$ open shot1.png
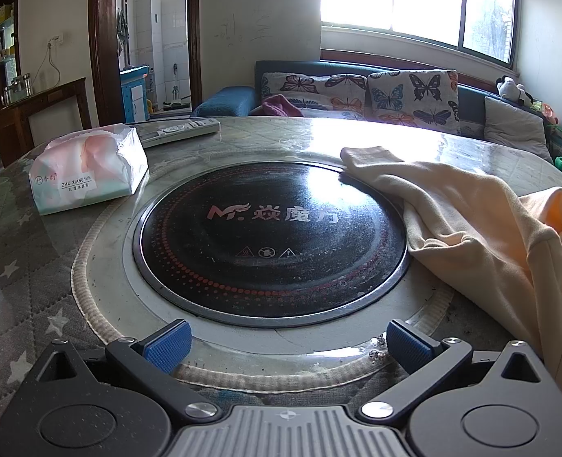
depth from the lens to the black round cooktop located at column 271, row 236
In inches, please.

8.8 inches

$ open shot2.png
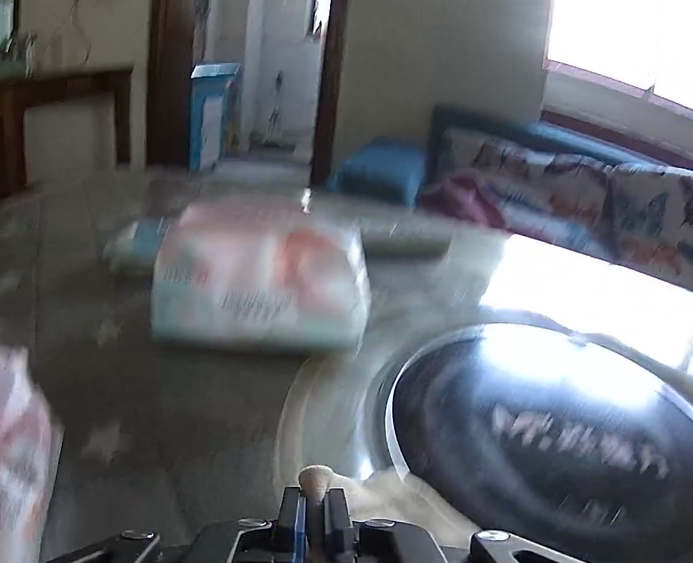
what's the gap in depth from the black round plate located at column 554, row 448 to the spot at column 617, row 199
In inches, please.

53.8 inches

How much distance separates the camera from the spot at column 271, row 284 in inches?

10.4 inches

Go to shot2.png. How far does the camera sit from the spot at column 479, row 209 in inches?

56.7 inches

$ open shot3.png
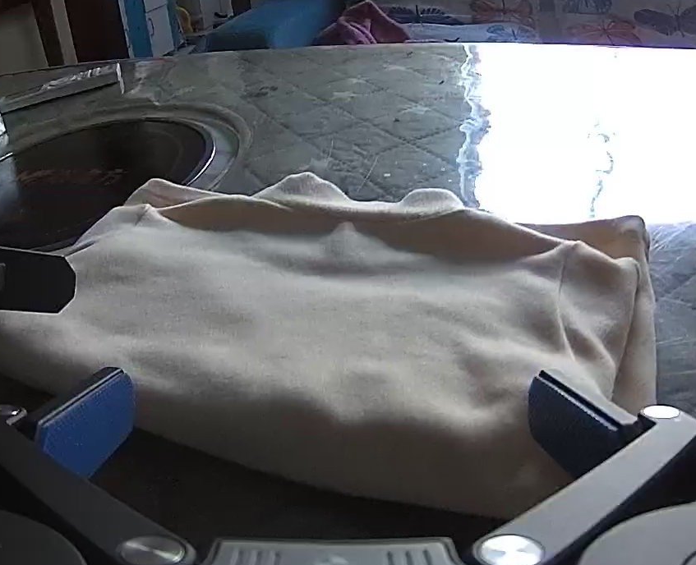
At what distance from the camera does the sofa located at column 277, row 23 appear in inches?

54.8 inches

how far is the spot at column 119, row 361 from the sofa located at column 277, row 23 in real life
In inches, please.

53.5 inches

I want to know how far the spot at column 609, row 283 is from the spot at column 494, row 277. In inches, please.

1.8 inches

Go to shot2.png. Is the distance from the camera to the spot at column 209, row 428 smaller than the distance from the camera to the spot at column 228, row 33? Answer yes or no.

yes

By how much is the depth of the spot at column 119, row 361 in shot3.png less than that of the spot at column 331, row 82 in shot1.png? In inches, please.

53.3 inches

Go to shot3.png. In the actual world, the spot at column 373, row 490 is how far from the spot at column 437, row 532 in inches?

0.9 inches

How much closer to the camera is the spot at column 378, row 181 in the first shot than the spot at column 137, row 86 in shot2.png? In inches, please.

69.9 inches

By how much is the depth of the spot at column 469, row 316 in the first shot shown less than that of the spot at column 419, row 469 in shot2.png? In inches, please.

2.7 inches

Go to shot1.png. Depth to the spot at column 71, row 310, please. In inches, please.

6.0 inches

